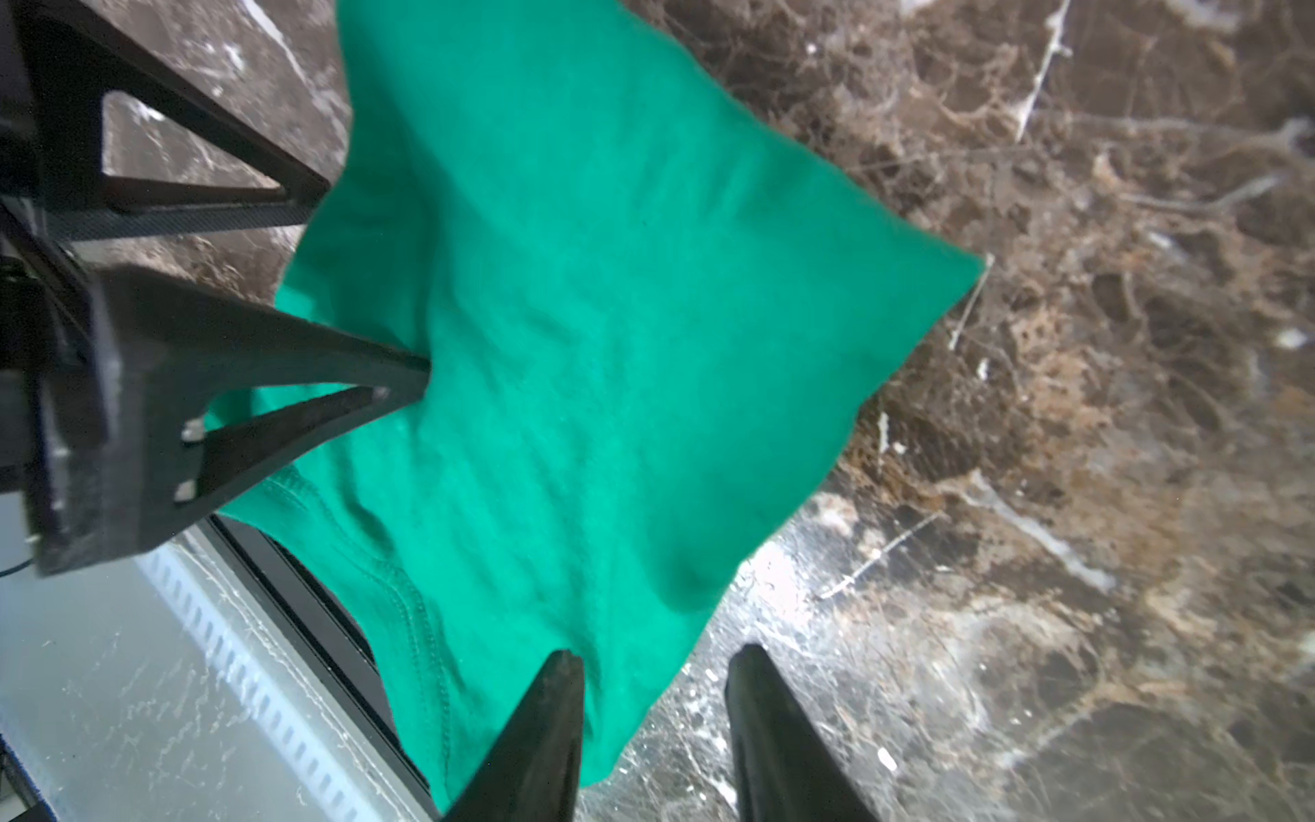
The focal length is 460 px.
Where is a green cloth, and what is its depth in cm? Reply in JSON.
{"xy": [659, 298], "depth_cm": 12.6}
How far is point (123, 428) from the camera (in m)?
0.09
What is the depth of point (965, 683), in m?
0.13
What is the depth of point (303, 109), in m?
0.18
